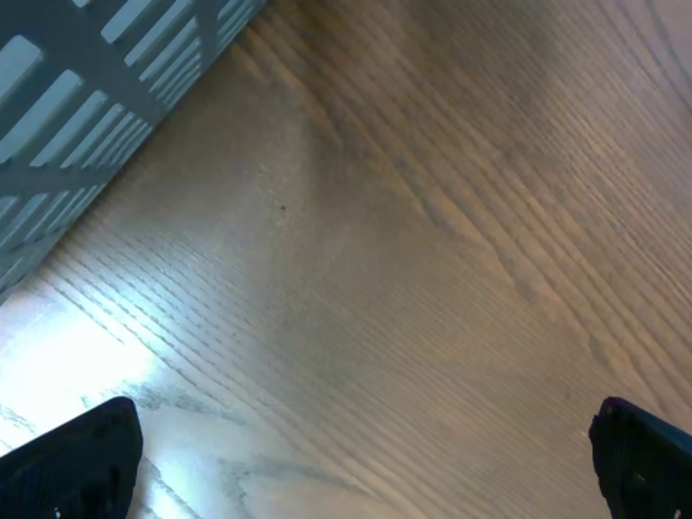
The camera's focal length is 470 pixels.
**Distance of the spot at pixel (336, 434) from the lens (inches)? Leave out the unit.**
12.9

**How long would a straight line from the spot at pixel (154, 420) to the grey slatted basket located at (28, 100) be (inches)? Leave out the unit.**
9.4

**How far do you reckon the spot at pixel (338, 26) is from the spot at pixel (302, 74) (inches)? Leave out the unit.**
1.5

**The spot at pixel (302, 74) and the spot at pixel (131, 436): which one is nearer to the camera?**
spot at pixel (131, 436)

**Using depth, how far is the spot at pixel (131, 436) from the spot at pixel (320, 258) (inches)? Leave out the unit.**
8.5

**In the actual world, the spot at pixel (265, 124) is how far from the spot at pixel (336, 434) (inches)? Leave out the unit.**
8.4

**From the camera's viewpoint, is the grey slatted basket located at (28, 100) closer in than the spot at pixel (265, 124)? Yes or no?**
yes

